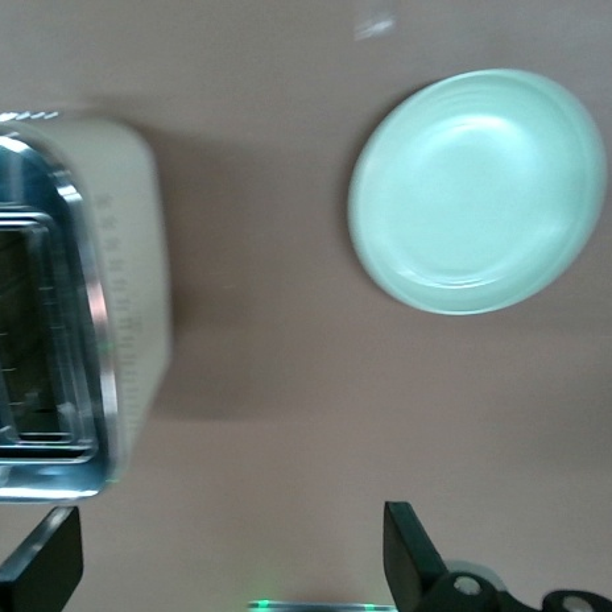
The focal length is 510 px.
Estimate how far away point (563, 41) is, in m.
0.395
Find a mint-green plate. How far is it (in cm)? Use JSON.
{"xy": [479, 181], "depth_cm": 42.9}
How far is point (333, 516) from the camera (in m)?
0.584
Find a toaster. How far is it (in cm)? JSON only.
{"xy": [33, 207], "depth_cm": 26.8}
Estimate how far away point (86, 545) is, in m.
0.607
